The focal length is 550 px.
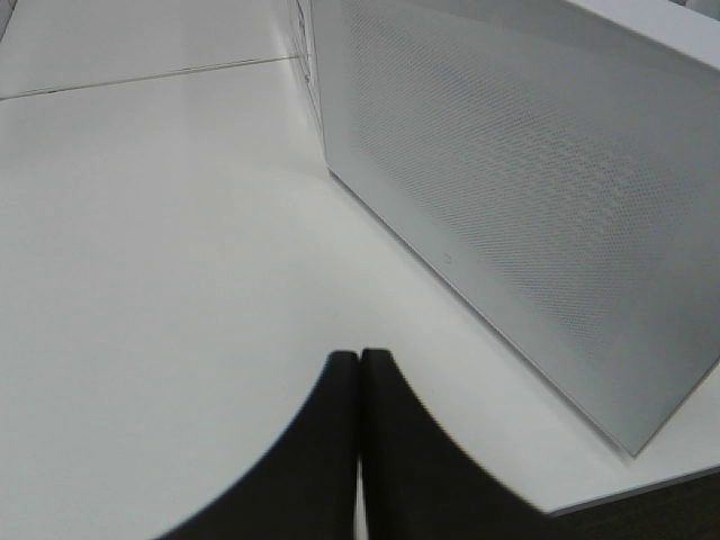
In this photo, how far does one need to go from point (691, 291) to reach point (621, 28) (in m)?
0.114

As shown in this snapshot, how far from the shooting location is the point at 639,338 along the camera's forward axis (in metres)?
0.280

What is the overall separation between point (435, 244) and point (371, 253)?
6.0cm

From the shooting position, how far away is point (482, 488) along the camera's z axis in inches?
2.73

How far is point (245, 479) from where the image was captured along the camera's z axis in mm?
72

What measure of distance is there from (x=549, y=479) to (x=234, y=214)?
32.0 centimetres

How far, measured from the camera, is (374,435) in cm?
8.8

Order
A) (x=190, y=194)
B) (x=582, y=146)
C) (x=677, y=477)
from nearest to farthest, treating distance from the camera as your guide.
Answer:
(x=582, y=146)
(x=677, y=477)
(x=190, y=194)

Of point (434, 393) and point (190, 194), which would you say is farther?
point (190, 194)

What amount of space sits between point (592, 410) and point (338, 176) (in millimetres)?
284

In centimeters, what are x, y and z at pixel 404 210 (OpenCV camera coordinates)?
(3.6, -2.7, 43.5)

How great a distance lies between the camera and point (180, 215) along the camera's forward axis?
493 millimetres

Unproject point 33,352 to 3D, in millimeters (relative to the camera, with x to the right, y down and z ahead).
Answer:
(-236, 78, 407)

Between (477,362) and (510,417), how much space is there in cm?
4.3

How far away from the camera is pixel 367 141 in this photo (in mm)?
433

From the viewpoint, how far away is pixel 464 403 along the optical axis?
1.211ft

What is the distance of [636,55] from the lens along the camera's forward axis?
0.703 ft

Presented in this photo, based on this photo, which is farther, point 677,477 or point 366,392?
point 677,477

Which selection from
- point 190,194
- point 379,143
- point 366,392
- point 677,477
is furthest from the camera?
point 190,194

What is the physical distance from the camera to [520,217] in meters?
0.317

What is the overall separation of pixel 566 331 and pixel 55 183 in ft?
1.522

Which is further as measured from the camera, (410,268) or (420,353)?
(410,268)

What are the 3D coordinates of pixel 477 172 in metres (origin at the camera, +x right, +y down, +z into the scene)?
(0.071, -0.043, 0.331)
